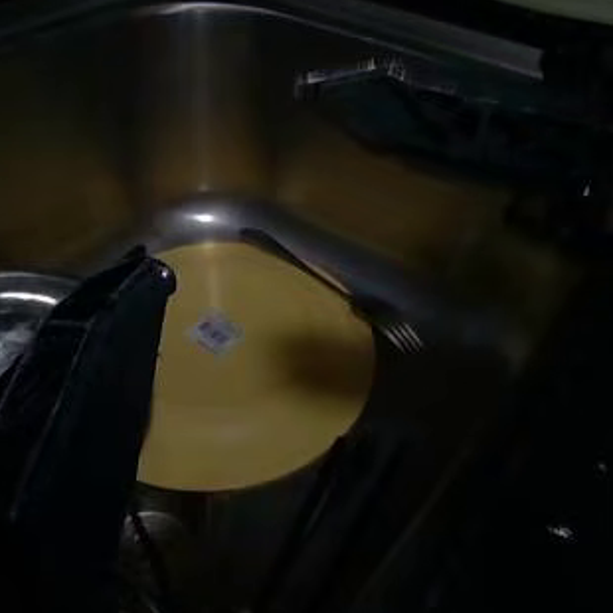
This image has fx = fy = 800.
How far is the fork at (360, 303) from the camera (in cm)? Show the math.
True span ≈ 15.6 cm
Edges: (254, 227), (425, 349)
Span in pixels = √((425 - 254)² + (349 - 227)²) = 210 px
Depth = focal length · true span / span in pixels = 800 · 15.6 / 210 = 59.4 cm
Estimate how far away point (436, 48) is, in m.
0.513
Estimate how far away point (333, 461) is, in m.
0.460
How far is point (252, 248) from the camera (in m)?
0.595
